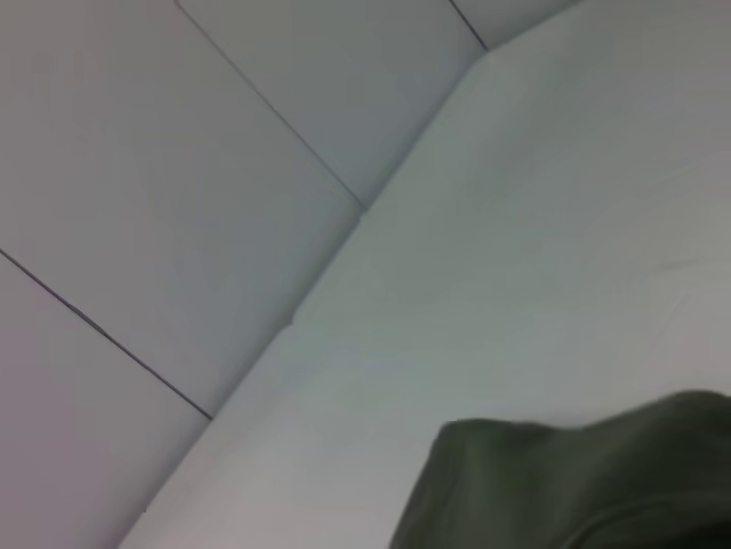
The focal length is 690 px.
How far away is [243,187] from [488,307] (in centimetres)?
47.3

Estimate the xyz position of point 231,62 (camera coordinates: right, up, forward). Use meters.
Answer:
(-0.191, 0.293, 0.947)

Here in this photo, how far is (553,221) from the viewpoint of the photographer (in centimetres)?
62.0

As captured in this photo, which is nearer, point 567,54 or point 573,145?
point 573,145

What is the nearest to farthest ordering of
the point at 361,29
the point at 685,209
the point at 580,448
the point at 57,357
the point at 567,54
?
the point at 580,448
the point at 685,209
the point at 57,357
the point at 567,54
the point at 361,29

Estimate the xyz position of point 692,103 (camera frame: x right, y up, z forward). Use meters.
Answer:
(0.276, 0.150, 0.601)

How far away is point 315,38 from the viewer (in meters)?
1.024

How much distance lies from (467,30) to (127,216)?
665mm

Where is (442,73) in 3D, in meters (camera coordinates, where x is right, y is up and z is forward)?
(0.118, 0.341, 1.162)

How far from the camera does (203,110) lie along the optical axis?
919mm

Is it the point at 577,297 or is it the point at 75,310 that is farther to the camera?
the point at 75,310

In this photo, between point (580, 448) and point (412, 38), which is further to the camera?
point (412, 38)

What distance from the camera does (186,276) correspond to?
0.892 meters

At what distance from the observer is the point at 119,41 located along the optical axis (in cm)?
85.8

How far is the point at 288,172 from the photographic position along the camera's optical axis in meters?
0.989

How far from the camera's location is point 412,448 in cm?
51.5

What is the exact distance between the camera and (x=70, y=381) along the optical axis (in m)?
0.805

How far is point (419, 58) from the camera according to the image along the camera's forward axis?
1.135 metres

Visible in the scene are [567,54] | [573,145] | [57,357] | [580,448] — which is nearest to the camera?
[580,448]

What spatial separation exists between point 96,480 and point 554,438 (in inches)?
23.63

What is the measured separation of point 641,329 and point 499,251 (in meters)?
0.225

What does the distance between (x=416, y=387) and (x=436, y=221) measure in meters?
0.284

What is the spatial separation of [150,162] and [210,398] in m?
0.309
